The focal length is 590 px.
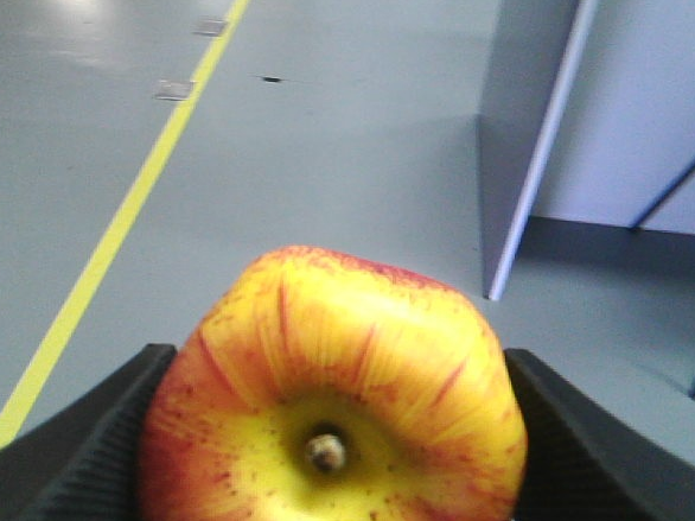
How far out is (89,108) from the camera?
6.526 feet

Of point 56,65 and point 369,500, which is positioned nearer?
point 369,500

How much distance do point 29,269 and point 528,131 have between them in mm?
1275

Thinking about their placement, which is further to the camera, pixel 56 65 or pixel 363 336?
pixel 56 65

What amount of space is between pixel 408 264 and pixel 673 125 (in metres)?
0.704

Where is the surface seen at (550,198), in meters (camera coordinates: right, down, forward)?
(0.563, -0.171, 1.628)

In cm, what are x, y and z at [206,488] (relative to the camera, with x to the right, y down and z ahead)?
(-2.4, 3.9, 10.1)

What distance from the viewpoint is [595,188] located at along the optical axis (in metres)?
1.570

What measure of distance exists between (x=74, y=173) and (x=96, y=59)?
655 millimetres

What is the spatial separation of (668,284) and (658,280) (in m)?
0.024

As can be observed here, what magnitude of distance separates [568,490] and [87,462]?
0.243 ft

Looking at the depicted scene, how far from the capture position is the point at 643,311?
1.480 meters

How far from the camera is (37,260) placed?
154.9 centimetres

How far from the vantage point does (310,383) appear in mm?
102

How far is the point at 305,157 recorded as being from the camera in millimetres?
1836

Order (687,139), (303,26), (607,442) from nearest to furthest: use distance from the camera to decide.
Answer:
(607,442) → (687,139) → (303,26)

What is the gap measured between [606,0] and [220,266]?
1.073 m

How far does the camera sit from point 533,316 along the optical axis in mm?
1461

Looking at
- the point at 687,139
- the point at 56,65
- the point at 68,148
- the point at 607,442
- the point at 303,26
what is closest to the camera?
the point at 607,442

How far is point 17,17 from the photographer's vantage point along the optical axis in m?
2.401

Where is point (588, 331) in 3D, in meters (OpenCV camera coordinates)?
(0.582, 0.171, 1.435)

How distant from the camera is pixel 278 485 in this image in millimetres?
105

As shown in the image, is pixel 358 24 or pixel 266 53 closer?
pixel 266 53
